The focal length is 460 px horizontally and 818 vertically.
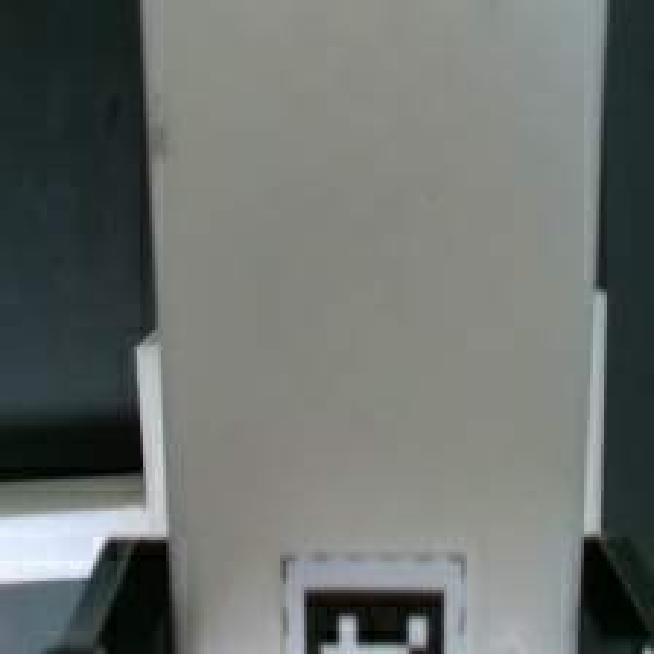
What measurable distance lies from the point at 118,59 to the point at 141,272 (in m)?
0.06

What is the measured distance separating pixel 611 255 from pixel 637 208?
0.02 m

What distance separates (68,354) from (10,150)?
0.07 metres

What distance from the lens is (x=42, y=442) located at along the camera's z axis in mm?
259

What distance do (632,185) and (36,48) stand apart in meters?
0.32

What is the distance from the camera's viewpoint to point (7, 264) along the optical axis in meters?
0.25

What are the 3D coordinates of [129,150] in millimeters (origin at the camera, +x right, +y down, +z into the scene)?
(-107, -51, 246)

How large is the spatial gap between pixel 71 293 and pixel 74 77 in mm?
64

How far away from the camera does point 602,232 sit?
249 millimetres

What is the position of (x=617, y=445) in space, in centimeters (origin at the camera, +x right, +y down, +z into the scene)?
(16.0, 3.9, 25.9)

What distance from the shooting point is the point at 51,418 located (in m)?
0.26

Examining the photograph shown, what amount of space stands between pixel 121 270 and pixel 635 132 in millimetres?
278

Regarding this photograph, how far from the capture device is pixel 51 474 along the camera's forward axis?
261mm

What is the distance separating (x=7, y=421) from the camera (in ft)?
0.84

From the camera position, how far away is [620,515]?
10.33 inches

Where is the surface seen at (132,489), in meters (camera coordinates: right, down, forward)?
(-0.107, 0.051, 0.249)

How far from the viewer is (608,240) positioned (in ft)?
0.82

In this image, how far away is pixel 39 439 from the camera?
0.849ft
